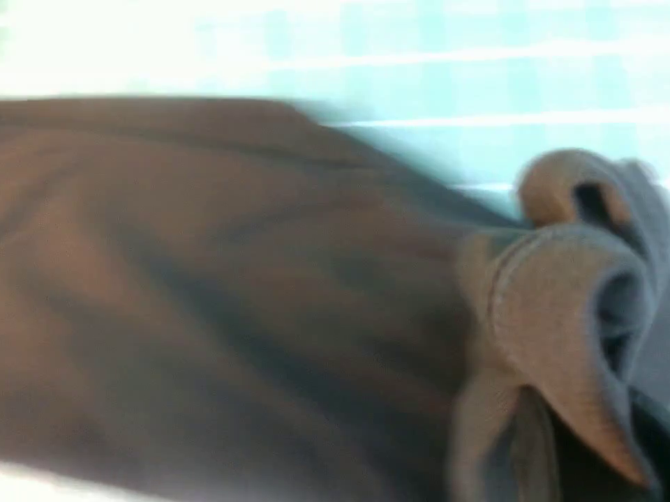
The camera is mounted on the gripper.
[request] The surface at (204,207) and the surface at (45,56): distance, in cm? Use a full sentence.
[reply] The distance of the surface at (204,207) from the surface at (45,56) is about 15.7cm.
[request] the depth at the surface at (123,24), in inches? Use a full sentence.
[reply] Along the camera's viewing axis, the surface at (123,24) is 16.5in out.
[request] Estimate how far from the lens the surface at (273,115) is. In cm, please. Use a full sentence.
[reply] The surface at (273,115) has a depth from the camera of 38.9cm.
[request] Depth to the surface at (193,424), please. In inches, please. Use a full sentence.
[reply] The surface at (193,424) lies at roughly 14.5in from the camera.
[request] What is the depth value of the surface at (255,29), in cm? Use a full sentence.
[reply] In this image, the depth of the surface at (255,29) is roughly 40.0cm.
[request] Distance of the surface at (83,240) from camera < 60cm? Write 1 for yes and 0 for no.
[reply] 1
